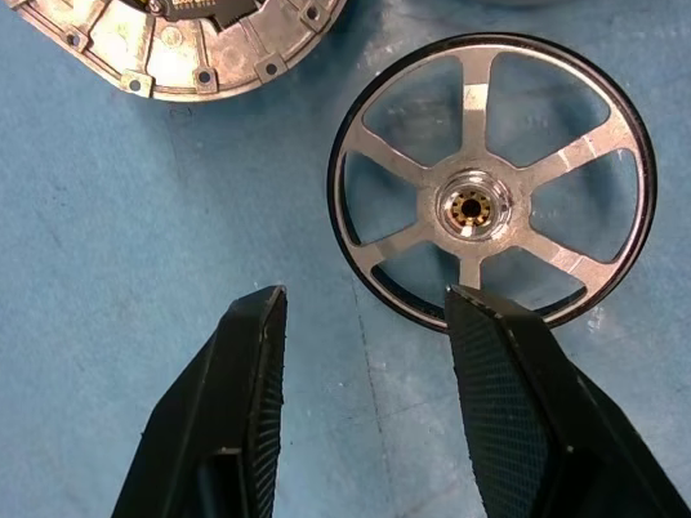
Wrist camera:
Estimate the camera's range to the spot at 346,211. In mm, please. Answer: approx. 164 millimetres
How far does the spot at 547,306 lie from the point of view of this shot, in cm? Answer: approx. 16.3 centimetres
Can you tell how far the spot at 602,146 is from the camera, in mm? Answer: approx. 139 millimetres
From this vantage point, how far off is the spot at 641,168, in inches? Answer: approx. 5.5 inches
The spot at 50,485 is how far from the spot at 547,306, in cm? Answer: approx. 21.4 centimetres
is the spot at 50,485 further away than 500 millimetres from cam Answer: no
